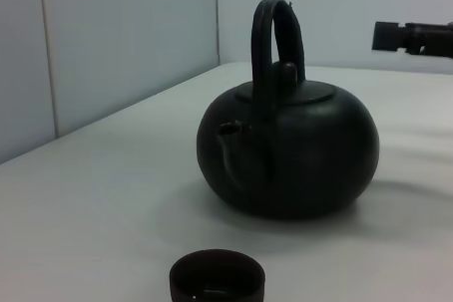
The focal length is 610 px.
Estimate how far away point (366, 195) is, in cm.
46.7
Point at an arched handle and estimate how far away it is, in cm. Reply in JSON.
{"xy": [276, 8], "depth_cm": 43.7}
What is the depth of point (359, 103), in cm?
43.8
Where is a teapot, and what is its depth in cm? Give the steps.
Pixel: (287, 142)
Edge pixels: (230, 89), (378, 162)
Apparent span = √((378 - 230)² + (162 - 89)²) = 165 px
True span ≈ 11.6 cm
Depth = focal length × true span / apparent span = 610 × 11.6 / 165 = 42.9 cm
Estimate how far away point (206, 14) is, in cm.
90.0
